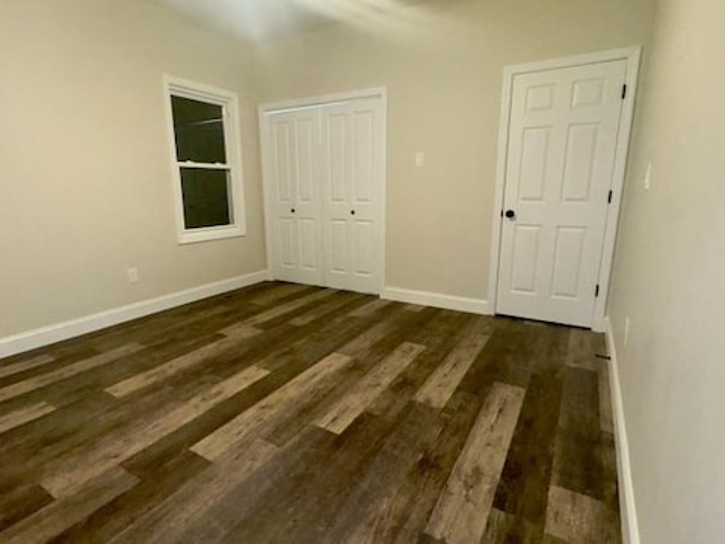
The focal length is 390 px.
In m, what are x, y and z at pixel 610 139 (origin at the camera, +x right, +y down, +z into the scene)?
(1.79, -0.96, 2.92)

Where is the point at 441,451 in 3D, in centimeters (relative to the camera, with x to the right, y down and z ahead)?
(35, 79, 175)

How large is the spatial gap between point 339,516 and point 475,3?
3631 millimetres

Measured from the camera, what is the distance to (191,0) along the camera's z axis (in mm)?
3232

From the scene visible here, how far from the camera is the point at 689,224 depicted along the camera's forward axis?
1.12m

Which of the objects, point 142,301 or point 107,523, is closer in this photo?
point 107,523

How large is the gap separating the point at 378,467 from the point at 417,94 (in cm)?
308

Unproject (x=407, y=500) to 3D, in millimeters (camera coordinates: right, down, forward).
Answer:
(163, 853, 1470)

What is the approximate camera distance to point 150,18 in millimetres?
3250

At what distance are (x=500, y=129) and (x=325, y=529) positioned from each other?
3.05 m

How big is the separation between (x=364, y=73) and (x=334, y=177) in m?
1.04

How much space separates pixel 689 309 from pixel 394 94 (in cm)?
317

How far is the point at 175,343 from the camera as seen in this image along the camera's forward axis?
2873mm

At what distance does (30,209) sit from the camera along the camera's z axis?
269cm

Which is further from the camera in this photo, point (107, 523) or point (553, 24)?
point (553, 24)

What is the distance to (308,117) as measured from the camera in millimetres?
4163

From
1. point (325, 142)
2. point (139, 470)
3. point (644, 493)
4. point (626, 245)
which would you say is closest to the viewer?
point (644, 493)

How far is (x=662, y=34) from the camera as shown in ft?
7.15

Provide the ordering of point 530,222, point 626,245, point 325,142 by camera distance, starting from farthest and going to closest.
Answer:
point 325,142 → point 530,222 → point 626,245

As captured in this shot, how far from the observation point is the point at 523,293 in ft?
11.2

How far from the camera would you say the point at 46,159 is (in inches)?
108

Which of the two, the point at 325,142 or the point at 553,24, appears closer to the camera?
the point at 553,24

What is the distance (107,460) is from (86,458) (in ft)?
0.33
